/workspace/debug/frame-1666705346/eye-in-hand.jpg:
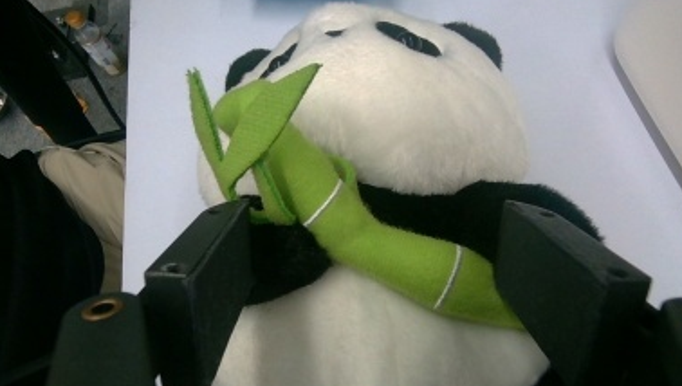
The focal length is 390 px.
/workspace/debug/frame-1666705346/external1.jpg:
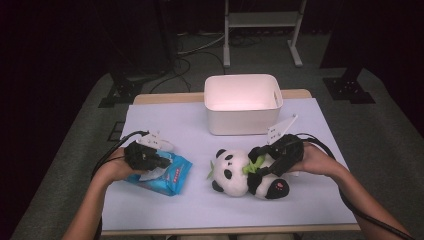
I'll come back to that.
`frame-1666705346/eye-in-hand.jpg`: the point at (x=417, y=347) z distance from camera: 4.4 in
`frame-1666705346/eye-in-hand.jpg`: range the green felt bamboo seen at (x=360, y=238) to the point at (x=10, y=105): 59.1 in
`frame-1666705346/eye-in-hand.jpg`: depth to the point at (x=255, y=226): 4.0 in
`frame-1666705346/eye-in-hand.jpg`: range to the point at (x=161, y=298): 2.5 in
